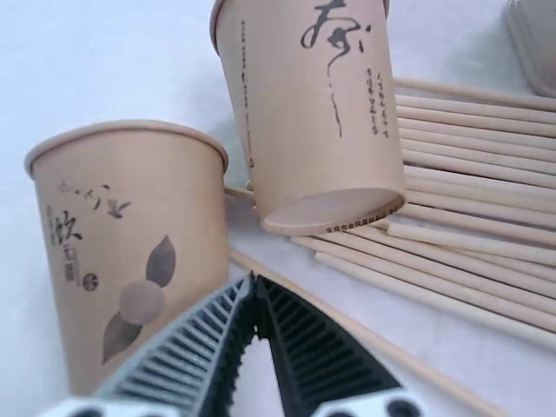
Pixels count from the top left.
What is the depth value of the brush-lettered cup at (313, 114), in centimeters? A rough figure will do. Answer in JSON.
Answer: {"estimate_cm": 12}
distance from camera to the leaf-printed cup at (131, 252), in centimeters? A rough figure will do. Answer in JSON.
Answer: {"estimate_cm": 12}
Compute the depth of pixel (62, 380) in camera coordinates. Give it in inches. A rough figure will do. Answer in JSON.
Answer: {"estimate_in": 6}
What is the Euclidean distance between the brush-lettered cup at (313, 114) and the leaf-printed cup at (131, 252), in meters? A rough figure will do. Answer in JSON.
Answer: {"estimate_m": 0.07}
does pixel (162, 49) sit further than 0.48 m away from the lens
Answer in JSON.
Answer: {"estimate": false}
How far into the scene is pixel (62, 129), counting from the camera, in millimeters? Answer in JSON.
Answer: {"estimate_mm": 196}
